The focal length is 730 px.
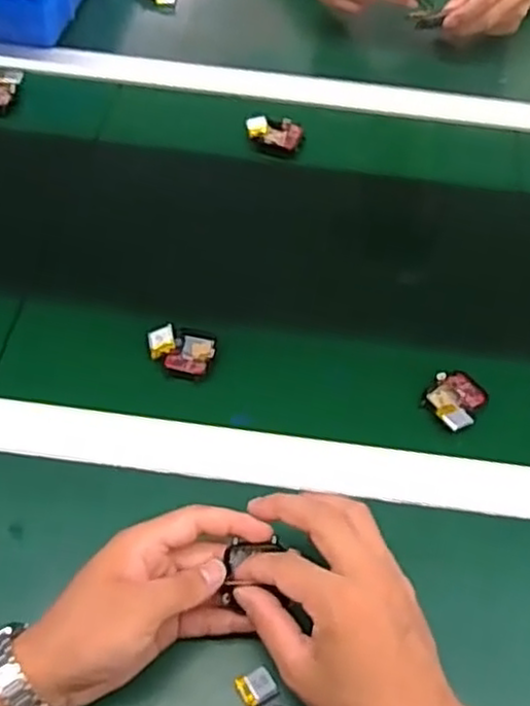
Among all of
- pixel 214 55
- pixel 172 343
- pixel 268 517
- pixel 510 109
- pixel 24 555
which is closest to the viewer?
pixel 268 517

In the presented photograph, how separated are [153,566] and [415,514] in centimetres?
18.3

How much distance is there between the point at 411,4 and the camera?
77.5cm

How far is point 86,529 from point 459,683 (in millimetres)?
256

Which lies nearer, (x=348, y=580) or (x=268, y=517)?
(x=348, y=580)

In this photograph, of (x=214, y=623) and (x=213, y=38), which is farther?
(x=213, y=38)

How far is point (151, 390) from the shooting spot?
0.540 m

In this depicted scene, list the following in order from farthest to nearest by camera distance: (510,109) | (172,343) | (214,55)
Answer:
(214,55), (510,109), (172,343)

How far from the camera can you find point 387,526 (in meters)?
0.476

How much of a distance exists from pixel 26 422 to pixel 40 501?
6.1 centimetres

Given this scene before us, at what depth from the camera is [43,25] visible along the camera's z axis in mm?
765

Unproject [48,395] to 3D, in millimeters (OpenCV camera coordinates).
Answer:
(-157, 32, 539)

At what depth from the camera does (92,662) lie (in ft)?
1.181

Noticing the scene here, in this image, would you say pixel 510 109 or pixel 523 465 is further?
pixel 510 109

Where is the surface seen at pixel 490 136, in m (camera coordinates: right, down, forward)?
(0.230, -0.219, 0.751)

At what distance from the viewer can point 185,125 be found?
0.714 metres

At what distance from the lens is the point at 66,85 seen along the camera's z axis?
0.745 m

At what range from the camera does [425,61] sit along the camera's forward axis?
33.57 inches

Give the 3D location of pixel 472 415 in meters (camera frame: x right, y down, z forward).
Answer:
(0.151, 0.046, 0.519)

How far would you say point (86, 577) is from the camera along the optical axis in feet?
1.238

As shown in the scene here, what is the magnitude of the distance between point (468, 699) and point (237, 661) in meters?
0.141

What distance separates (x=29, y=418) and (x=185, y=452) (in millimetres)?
112

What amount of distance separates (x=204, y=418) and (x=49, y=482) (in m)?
0.116
